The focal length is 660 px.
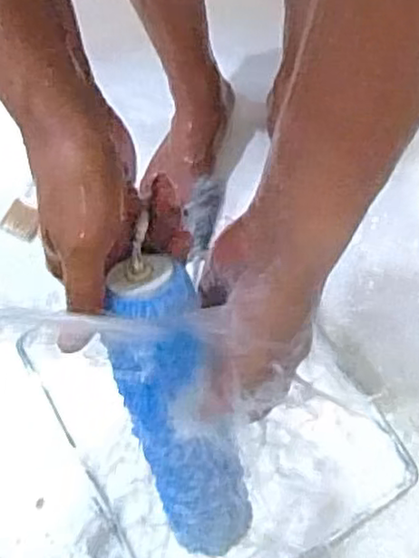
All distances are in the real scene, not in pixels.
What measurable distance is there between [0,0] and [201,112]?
0.501 meters

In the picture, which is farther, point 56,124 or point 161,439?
point 161,439

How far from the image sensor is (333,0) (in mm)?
319

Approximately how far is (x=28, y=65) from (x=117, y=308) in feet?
0.430

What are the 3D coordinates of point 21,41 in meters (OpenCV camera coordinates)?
(-0.093, -0.118, 0.332)

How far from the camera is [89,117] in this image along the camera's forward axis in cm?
35.0

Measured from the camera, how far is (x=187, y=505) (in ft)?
1.441

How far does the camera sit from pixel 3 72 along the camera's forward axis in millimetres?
333

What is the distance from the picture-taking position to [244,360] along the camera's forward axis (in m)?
0.363

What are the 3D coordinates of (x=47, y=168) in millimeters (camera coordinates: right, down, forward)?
(-83, -57, 343)

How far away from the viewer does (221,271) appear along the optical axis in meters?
0.393

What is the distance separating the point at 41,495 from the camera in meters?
0.724

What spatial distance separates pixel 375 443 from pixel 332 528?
0.306 feet

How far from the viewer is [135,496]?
2.184 ft

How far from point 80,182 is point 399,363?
1.693 feet

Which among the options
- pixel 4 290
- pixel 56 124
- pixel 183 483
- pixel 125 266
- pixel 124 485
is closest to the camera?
pixel 56 124

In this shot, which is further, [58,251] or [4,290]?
[4,290]

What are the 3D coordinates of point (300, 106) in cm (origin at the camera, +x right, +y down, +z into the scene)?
(4.7, -8.9, 34.2)

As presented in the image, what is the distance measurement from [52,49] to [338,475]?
0.488 metres

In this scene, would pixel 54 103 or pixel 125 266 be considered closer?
pixel 54 103

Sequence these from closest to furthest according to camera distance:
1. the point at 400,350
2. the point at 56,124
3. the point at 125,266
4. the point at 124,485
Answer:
the point at 56,124, the point at 125,266, the point at 124,485, the point at 400,350

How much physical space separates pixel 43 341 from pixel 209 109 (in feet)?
1.129

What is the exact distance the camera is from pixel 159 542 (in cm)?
64.6
